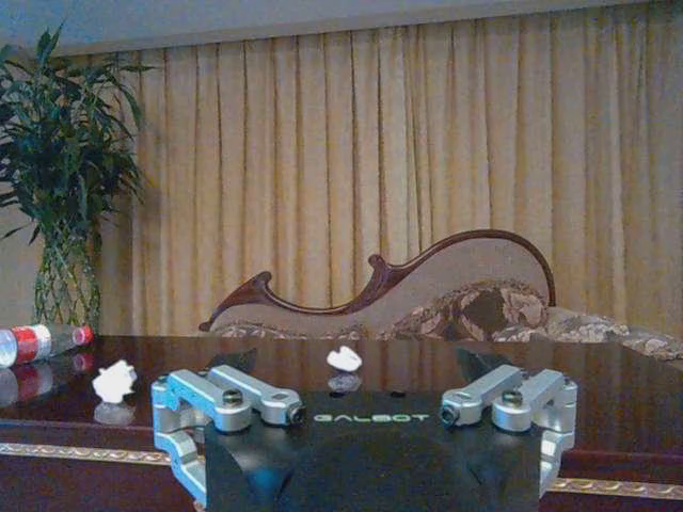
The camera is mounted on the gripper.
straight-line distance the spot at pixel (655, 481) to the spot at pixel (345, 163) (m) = 2.325
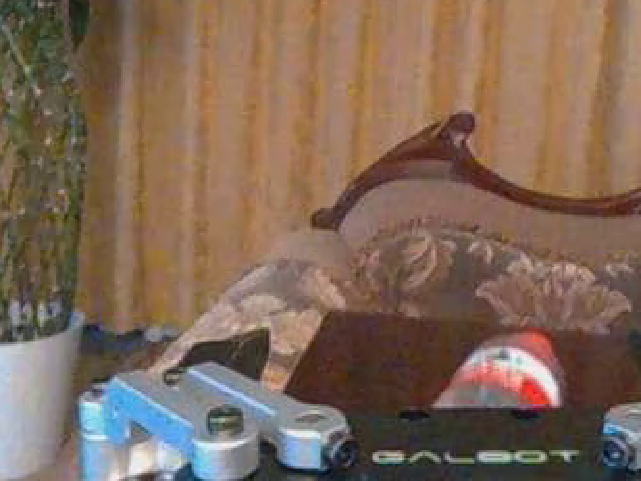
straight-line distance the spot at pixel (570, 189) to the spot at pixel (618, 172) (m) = 0.152
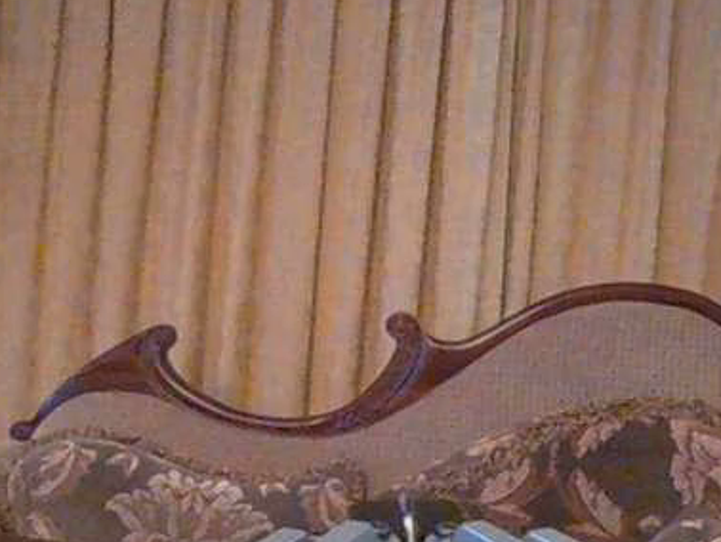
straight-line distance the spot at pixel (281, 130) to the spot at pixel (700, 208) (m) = 1.215
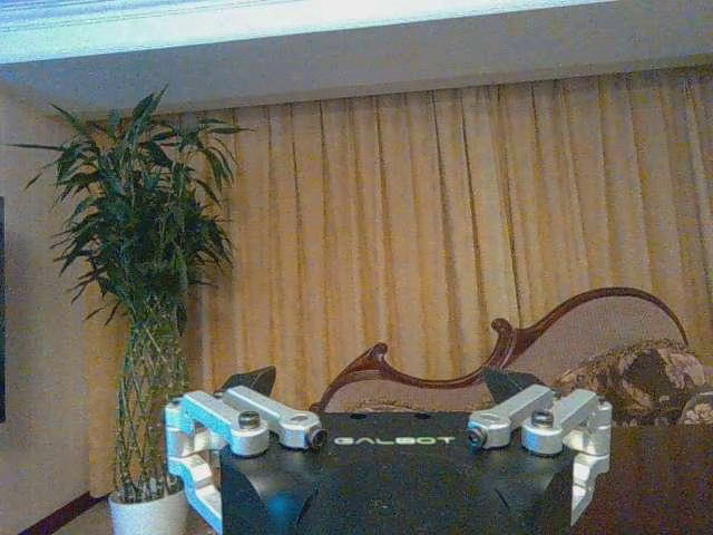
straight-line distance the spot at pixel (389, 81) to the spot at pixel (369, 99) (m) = 0.266
